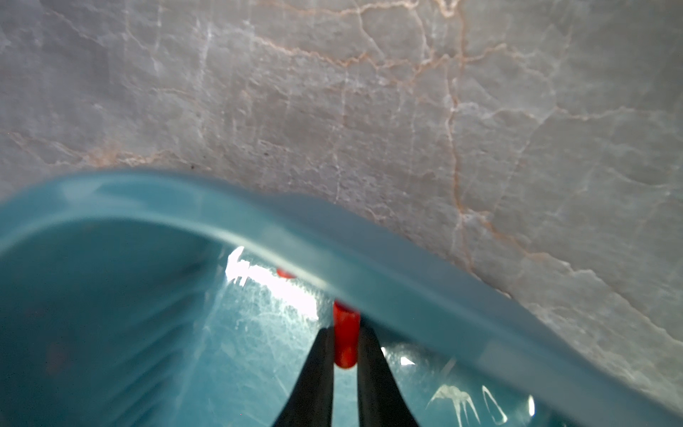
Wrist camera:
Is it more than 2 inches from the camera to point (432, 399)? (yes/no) yes
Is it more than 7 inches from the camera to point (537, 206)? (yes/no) no
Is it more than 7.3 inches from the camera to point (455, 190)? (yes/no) no
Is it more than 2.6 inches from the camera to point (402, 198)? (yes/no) yes
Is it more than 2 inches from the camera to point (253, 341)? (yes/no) yes
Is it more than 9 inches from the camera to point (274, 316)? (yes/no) no
